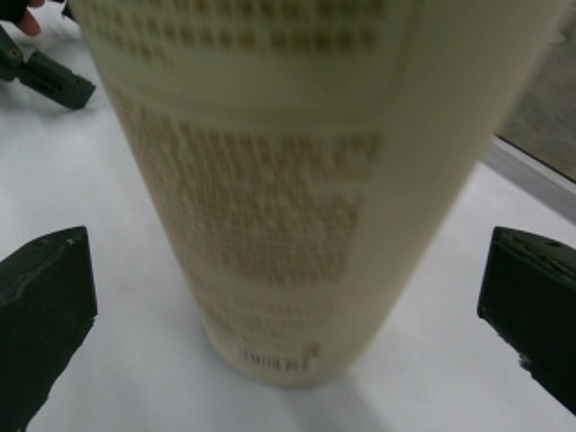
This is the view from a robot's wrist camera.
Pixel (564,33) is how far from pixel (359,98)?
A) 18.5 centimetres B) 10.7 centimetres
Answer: A)
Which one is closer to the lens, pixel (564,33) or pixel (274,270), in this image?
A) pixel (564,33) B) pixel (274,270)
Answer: B)
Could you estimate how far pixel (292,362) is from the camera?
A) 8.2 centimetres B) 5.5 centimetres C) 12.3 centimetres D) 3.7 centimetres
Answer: C)
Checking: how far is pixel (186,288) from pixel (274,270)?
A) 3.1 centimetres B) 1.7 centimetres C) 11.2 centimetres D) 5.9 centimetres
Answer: C)
